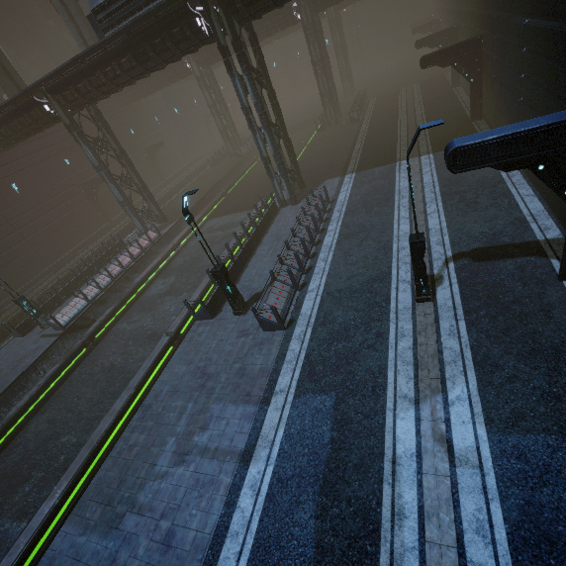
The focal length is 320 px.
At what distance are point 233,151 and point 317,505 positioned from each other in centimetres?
4199

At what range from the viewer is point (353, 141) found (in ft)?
94.9

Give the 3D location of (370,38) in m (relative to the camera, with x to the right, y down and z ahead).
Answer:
(16.64, -46.39, 60.68)

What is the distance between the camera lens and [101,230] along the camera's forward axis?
1447 inches

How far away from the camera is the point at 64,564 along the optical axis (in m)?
8.22

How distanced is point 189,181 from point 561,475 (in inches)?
1657

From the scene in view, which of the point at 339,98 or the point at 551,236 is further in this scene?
the point at 339,98

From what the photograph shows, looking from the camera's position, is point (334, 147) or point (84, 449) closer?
point (84, 449)

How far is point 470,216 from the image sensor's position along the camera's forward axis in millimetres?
13884

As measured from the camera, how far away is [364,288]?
41.4 feet

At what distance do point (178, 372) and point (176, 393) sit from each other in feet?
3.41

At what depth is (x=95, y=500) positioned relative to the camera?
939 centimetres

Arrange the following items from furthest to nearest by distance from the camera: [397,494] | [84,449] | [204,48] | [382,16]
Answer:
1. [382,16]
2. [204,48]
3. [84,449]
4. [397,494]

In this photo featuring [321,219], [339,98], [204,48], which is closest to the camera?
[321,219]

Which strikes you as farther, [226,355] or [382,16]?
[382,16]

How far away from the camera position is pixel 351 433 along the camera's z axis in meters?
8.25

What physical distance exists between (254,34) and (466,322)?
19.5 meters

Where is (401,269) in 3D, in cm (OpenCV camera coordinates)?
(477, -53, 1271)

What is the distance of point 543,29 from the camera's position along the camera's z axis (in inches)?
428

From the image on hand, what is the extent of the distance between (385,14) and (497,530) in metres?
76.1

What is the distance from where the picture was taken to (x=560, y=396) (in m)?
7.22

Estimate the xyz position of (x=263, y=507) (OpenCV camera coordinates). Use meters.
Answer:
(-0.47, 5.45, 7.61)

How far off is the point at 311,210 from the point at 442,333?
11.3 m
